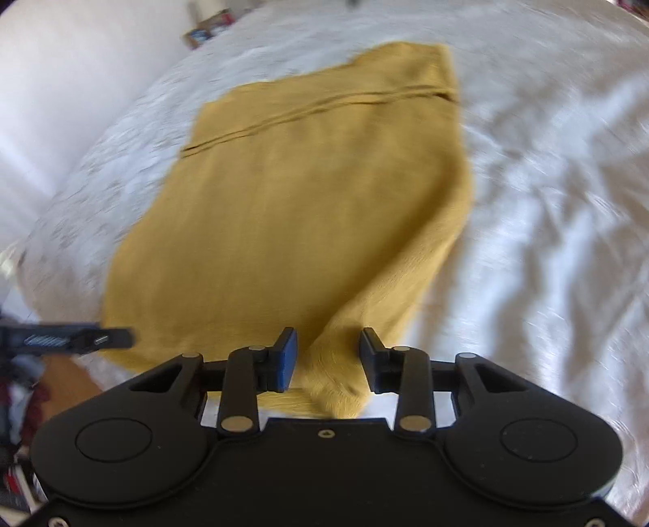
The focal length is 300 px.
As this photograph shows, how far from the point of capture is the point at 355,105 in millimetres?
297

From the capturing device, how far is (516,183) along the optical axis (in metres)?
0.18

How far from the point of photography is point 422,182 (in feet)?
0.66

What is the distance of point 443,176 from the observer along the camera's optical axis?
198mm

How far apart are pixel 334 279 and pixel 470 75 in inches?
12.20

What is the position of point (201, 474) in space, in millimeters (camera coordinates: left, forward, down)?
(23, 41, 37)

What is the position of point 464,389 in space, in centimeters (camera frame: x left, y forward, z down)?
(-3.8, 7.4, 3.5)

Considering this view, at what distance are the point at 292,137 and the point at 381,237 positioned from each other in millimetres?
176

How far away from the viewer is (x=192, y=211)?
0.29 metres

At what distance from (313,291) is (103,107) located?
1.73 metres

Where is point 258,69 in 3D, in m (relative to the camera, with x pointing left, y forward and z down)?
(0.137, 0.492, -0.389)

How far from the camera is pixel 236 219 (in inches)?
10.11

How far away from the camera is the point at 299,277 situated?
7.82 inches

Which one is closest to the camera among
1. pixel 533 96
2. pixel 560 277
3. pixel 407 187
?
pixel 560 277

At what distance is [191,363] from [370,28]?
63.2 cm

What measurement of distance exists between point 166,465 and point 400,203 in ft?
0.64

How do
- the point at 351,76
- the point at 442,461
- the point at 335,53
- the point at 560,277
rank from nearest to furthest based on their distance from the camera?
1. the point at 442,461
2. the point at 560,277
3. the point at 351,76
4. the point at 335,53

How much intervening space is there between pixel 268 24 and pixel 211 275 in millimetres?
1098

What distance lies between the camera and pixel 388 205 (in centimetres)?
20.2

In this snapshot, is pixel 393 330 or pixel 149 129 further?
pixel 149 129

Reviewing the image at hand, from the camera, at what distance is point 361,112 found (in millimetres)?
286

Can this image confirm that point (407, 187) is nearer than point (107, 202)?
Yes

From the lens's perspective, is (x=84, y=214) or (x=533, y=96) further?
(x=84, y=214)
